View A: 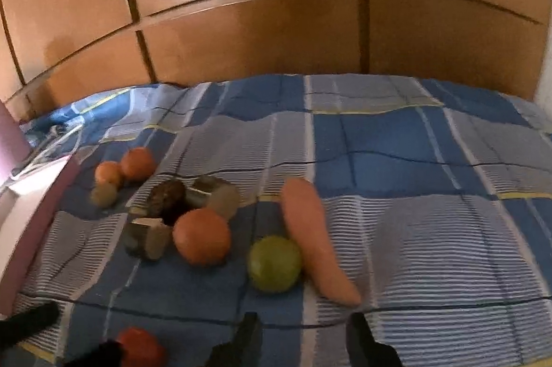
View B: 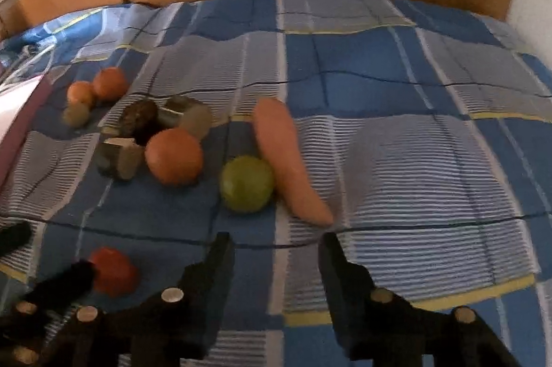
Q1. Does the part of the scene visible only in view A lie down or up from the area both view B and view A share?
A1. up

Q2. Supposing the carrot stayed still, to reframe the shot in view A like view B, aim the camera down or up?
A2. down

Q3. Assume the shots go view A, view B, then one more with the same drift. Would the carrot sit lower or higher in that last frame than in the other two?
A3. higher

